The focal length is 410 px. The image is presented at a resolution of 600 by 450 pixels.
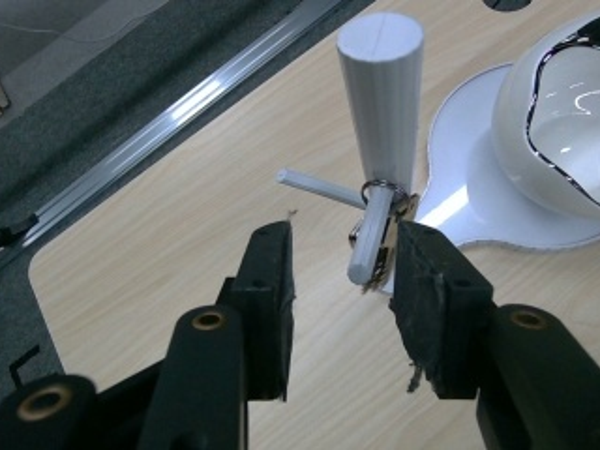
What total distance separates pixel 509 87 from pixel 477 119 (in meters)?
0.086

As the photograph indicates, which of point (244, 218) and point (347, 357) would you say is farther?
point (244, 218)

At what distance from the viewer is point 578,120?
1.054 feet

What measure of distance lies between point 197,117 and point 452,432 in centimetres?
121.6

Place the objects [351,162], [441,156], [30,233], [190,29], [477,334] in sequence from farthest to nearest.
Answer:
[190,29]
[30,233]
[351,162]
[441,156]
[477,334]

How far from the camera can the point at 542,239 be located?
0.314 meters

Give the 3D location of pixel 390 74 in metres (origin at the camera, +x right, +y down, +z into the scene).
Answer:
(0.021, -0.035, 0.093)

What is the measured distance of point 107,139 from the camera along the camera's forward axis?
1.418m

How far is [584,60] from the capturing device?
288mm

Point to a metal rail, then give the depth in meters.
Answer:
(167, 122), 1.350 meters

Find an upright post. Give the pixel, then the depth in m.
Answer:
(379, 94), 0.101 m

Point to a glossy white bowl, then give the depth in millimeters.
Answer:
[589, 132], 320 millimeters

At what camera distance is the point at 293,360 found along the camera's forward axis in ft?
1.116

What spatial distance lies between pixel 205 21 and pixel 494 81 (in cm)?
139.5

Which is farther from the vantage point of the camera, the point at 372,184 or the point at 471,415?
the point at 471,415

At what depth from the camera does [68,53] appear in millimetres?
1605

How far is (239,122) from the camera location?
433mm

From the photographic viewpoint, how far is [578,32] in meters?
0.241

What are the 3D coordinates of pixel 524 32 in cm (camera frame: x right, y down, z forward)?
(21.8, -18.7, 38.7)

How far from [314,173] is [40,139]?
1.471 metres
